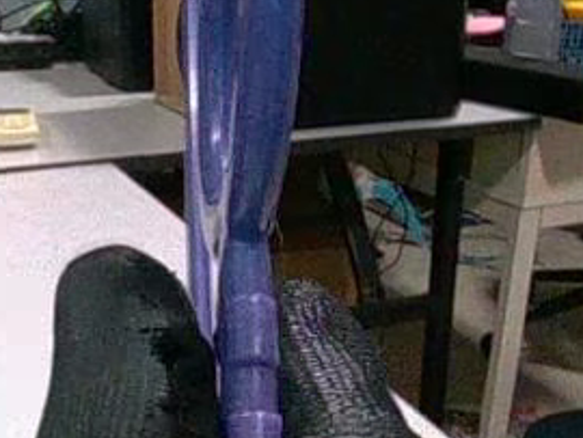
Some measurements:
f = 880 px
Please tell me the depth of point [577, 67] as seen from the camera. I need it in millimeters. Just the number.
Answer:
1014
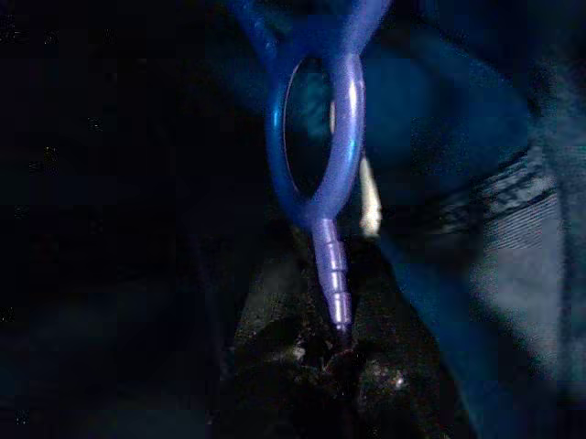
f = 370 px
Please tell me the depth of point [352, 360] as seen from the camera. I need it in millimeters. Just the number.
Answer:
63
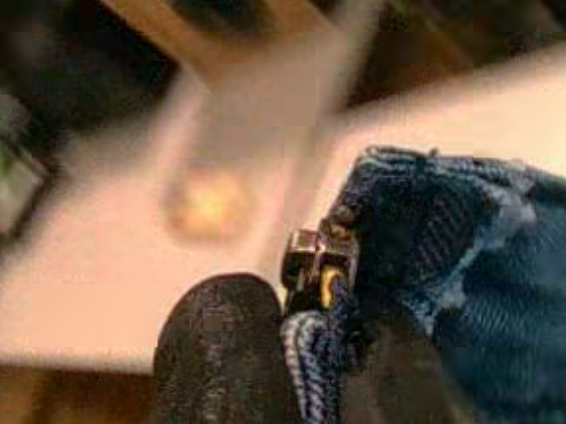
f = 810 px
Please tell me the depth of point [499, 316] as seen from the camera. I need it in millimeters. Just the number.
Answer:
118
